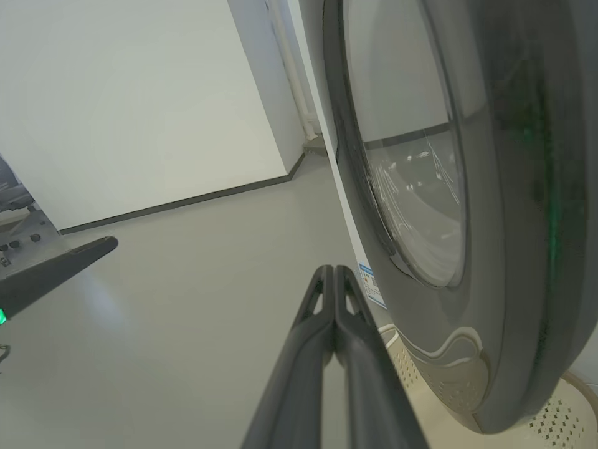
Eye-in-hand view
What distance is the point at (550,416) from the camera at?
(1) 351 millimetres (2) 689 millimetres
1
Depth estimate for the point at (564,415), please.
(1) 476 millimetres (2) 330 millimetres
2
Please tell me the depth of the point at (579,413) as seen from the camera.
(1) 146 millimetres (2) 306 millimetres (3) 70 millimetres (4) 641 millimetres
2
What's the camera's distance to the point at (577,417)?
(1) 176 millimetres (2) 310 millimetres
2
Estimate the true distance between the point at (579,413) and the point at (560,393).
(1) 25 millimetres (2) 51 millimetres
1
